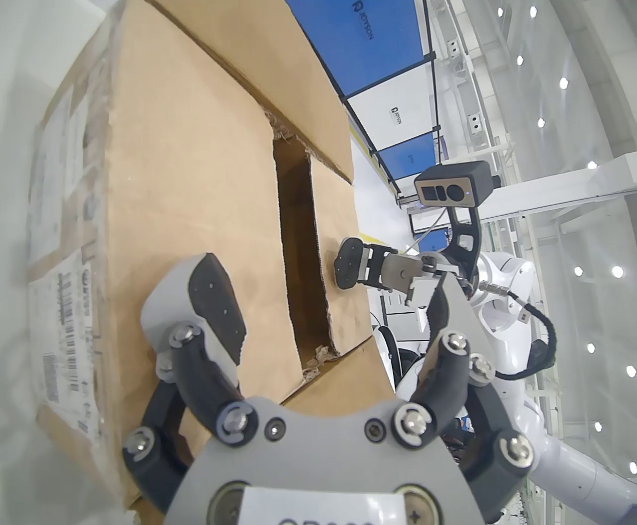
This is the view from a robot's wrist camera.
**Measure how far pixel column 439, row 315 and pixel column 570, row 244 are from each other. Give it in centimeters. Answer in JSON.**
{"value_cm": 791}

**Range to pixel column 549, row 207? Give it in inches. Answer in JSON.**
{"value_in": 182}

